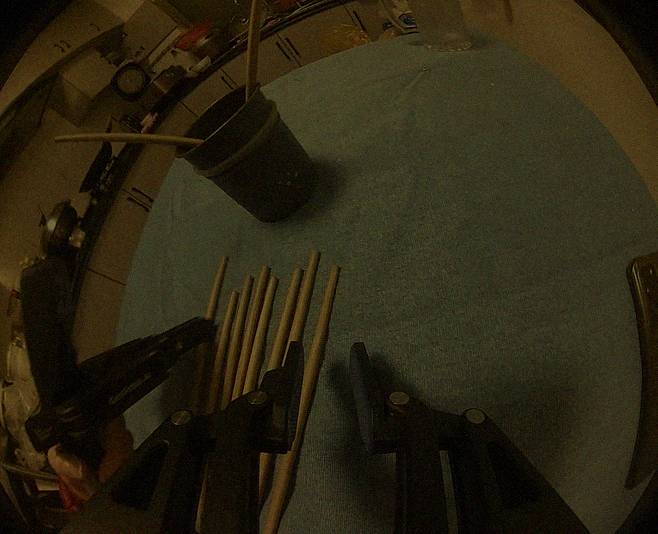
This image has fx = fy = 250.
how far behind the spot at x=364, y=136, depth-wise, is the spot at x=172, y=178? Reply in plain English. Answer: by 0.20 meters
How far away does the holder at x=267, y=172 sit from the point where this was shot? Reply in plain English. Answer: About 0.16 meters from the camera.
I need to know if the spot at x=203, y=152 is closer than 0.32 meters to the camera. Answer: Yes.
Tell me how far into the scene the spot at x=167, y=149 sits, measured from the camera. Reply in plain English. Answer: I'd estimate 0.98 meters.
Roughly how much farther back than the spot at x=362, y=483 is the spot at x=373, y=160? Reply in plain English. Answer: by 0.08 meters
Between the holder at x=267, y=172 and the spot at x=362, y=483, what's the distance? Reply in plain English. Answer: About 0.21 meters, straight-line.
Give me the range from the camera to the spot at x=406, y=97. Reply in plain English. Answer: It's roughly 0.20 meters from the lens.
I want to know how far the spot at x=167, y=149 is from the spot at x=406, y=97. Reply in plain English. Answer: Approximately 1.30 meters.
